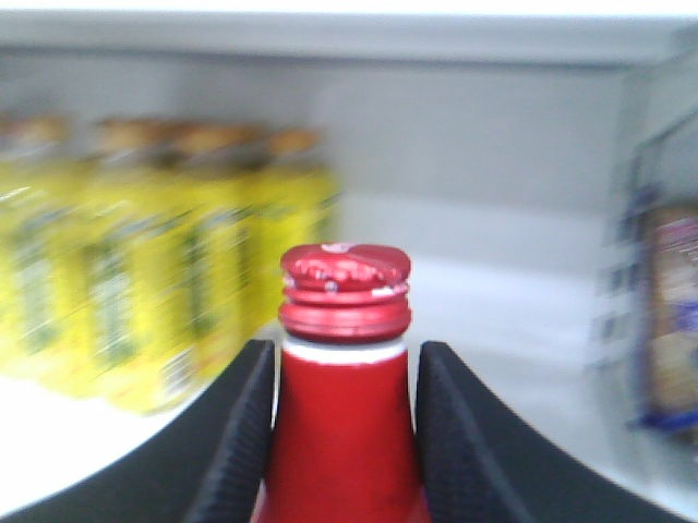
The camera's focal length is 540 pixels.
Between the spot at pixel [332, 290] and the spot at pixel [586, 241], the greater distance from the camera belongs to the spot at pixel [586, 241].
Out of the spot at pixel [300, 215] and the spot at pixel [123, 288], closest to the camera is the spot at pixel [123, 288].
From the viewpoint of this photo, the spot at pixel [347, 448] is 0.081 metres away.
